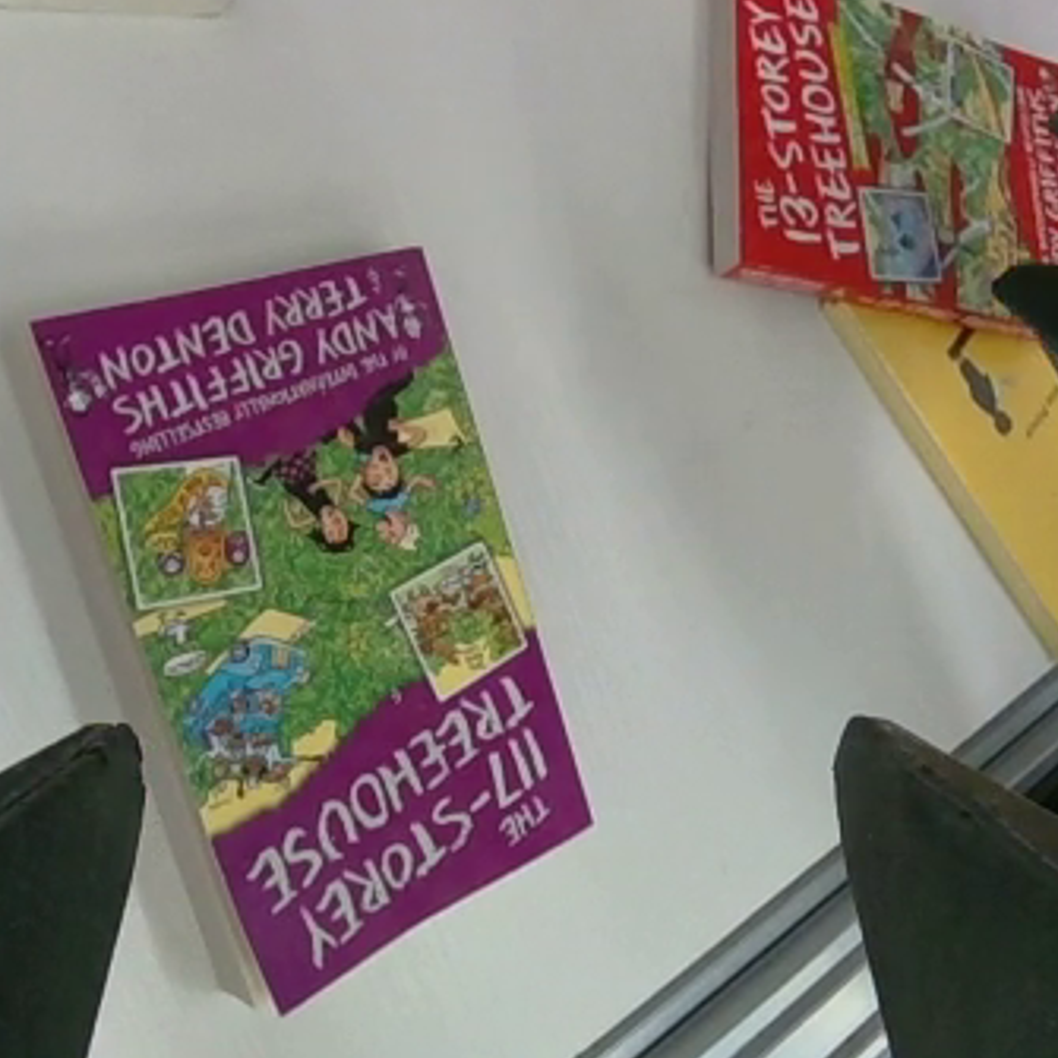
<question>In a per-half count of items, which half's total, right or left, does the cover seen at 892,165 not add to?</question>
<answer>left</answer>
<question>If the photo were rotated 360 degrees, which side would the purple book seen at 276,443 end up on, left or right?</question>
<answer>left</answer>
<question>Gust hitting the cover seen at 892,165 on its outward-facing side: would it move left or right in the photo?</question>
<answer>left</answer>
